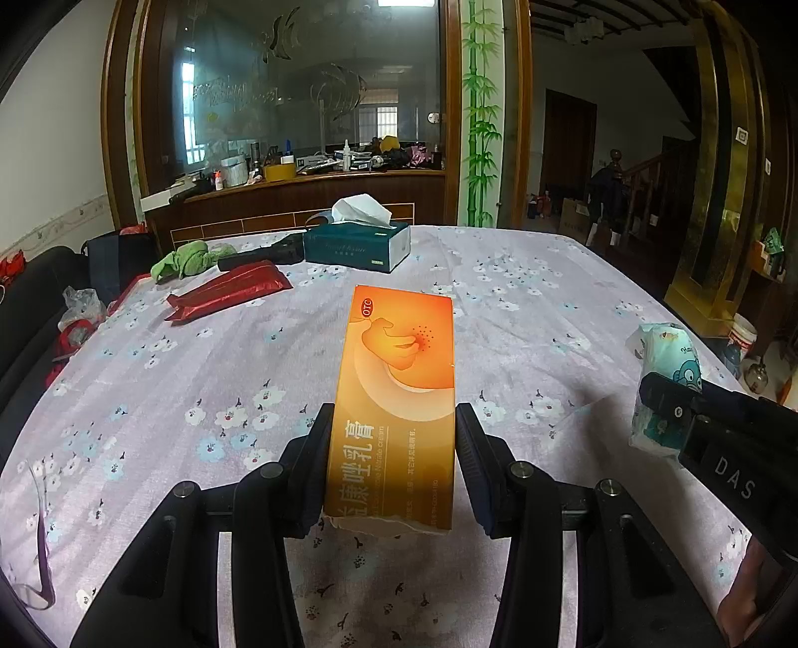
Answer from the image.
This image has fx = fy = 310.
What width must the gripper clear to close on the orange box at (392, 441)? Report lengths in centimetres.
around 4.4 cm

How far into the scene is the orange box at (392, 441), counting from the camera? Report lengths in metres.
around 0.102 m

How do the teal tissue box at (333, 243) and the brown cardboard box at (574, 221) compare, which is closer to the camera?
the teal tissue box

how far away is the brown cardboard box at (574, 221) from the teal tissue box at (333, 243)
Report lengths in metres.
around 3.535 m

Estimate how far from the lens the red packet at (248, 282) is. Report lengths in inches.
around 14.7 in

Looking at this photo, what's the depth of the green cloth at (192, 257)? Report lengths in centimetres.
around 42.6 cm

